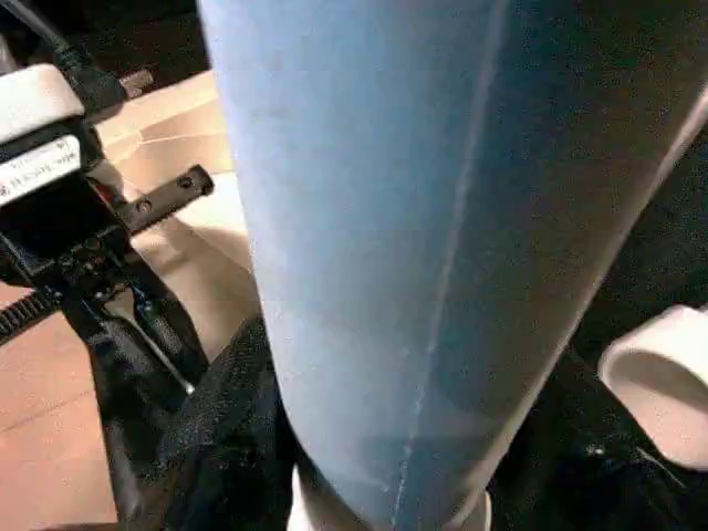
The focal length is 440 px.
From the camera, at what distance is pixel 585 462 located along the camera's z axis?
0.066 meters

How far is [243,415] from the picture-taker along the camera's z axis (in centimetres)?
7.4

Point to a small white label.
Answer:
(40, 166)

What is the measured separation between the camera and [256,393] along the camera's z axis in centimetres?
7.7
